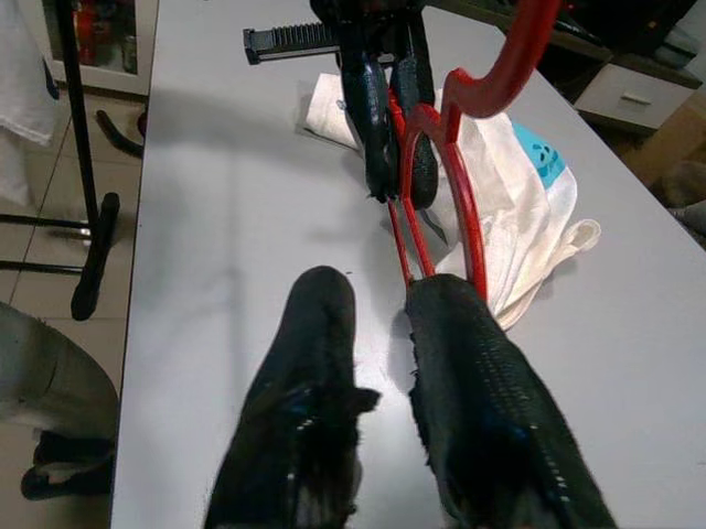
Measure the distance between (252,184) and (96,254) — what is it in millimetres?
824

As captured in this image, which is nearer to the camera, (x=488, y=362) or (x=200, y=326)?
(x=488, y=362)

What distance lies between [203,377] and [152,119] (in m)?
0.256

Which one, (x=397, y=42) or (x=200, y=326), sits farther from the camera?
(x=200, y=326)

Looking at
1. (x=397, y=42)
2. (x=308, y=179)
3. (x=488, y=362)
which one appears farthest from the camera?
(x=308, y=179)

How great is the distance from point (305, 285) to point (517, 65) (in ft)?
0.182

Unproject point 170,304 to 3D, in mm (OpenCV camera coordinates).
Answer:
(-119, 30, 287)

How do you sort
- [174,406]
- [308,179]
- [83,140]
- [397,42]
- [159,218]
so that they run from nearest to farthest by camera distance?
1. [397,42]
2. [174,406]
3. [159,218]
4. [308,179]
5. [83,140]

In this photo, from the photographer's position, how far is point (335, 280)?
93 millimetres

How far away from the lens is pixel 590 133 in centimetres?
71.5

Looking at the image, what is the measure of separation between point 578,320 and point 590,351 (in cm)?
3.2

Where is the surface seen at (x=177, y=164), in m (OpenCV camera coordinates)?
(-0.148, -0.079, 0.371)

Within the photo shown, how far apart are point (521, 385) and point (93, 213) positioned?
3.616 ft

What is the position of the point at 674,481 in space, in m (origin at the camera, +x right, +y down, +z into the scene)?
(0.230, 0.159, 0.317)

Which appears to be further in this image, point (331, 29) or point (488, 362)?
point (331, 29)

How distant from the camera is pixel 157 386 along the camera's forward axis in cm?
25.3

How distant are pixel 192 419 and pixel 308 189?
0.225 metres

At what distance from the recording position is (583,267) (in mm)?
457

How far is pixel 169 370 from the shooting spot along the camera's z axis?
26.1 cm

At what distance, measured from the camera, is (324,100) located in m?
0.477

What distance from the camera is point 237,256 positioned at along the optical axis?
329 mm

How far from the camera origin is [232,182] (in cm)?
37.9

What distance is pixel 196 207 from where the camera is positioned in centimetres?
34.8
